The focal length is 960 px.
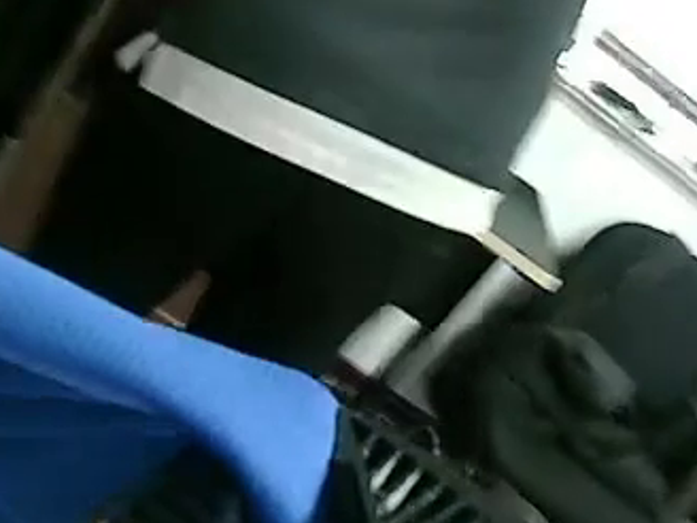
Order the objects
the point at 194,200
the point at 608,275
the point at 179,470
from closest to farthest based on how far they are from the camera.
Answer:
the point at 179,470 → the point at 194,200 → the point at 608,275

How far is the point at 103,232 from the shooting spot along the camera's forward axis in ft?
2.960

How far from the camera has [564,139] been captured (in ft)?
6.853

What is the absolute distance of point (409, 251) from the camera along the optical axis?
90.9cm

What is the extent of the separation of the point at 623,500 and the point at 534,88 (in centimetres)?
119.4

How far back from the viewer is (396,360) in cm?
211.6

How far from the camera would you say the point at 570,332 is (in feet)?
6.059

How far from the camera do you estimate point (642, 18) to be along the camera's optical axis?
2.021 m

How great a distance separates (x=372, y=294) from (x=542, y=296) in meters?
1.086

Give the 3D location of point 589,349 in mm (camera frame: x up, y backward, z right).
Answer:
(-171, -1840, 467)

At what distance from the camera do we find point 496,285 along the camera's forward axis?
2019 millimetres

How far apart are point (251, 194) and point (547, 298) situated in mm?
1201

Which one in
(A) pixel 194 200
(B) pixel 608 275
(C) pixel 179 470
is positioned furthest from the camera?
(B) pixel 608 275

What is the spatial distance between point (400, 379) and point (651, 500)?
58.8 centimetres

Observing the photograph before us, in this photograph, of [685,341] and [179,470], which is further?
[685,341]

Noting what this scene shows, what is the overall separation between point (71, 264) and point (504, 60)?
447 millimetres

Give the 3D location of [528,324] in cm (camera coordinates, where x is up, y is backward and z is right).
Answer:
(-12.6, -191.5, 36.1)

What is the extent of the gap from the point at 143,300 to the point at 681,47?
58.79 inches

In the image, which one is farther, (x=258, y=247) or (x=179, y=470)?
(x=258, y=247)

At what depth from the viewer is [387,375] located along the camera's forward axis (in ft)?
6.990

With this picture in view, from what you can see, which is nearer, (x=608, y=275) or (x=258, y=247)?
(x=258, y=247)

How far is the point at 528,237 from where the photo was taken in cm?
181.9

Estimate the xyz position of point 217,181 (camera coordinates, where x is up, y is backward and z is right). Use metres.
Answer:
(0.071, -0.855, -0.116)
